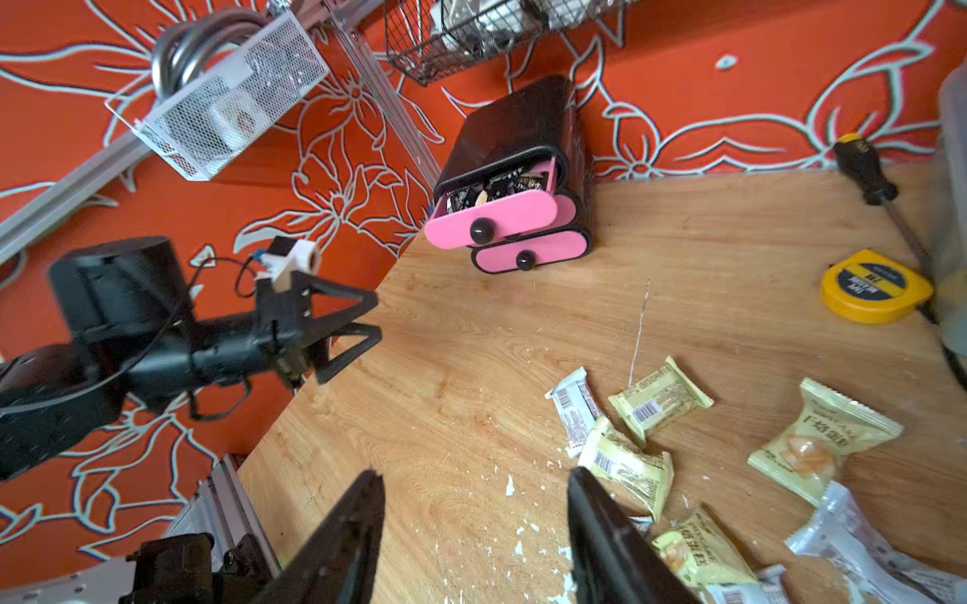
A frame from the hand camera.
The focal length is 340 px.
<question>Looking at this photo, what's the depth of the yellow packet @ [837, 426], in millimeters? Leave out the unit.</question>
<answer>249</answer>
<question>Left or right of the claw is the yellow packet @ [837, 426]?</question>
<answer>right</answer>
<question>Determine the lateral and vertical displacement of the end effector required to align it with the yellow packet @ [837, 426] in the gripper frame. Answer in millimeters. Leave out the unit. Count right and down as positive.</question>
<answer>[267, 104]</answer>
